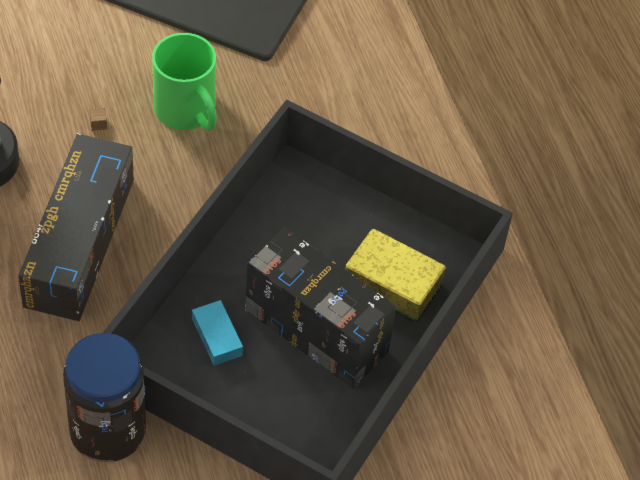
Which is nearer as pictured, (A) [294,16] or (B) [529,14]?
(A) [294,16]

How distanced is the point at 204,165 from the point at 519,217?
46.19 inches

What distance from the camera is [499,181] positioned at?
332.2cm

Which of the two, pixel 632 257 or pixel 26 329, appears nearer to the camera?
pixel 26 329

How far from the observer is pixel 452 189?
6.966 feet

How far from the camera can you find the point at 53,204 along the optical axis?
2088mm

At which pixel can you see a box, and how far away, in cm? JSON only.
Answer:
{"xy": [77, 227], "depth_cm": 207.2}

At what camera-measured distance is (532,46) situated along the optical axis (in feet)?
11.502

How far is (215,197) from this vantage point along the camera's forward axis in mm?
2097

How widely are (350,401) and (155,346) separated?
22.5cm

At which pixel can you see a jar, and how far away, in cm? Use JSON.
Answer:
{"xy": [105, 397], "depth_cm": 187.1}

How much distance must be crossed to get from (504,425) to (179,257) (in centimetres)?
40.5

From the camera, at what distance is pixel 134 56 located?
2.303 m

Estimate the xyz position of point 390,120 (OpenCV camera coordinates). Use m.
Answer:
(0.086, -0.146, 2.269)

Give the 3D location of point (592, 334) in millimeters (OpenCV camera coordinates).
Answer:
(461, 160, 3151)

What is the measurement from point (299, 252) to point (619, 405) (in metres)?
1.194

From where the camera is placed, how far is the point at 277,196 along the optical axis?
2.191 m

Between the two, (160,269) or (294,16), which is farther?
(294,16)

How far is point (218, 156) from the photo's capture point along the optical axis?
222.3cm
